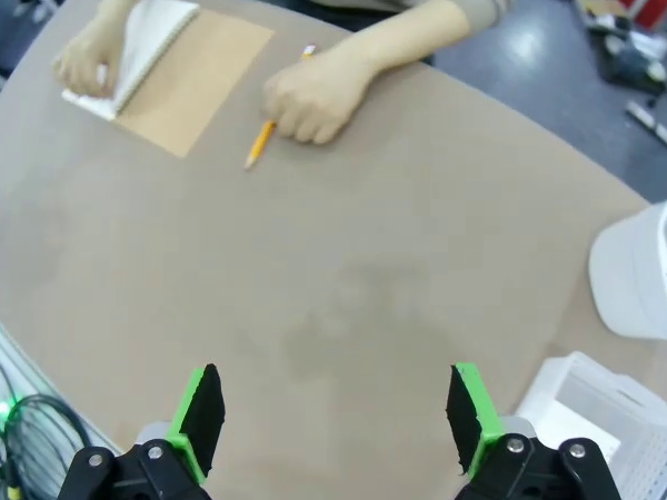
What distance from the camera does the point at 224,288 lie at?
42.7 centimetres

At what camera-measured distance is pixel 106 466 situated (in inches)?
3.10

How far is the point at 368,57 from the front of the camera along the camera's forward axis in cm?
39.5

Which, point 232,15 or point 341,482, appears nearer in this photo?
point 341,482

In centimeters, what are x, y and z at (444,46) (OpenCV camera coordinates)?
(13.0, -24.4, 42.9)

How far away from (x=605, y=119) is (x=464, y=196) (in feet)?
4.62

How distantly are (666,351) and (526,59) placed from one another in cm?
142.4

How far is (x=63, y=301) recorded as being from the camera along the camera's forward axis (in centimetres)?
44.6

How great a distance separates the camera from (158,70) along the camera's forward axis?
483 mm

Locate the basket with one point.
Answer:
(643, 430)

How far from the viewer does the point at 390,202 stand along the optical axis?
0.42m

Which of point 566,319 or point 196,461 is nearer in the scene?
point 196,461

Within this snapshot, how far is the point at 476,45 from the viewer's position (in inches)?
55.98

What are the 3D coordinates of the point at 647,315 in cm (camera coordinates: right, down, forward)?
(28.9, 5.8, 28.9)

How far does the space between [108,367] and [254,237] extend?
0.24 metres

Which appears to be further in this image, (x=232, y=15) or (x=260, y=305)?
(x=232, y=15)

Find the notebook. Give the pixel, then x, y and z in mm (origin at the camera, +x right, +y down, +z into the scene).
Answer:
(198, 68), at (-178, -239, 477)

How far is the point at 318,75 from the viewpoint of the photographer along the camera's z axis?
0.39m

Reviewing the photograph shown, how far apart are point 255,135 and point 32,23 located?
264.7 cm
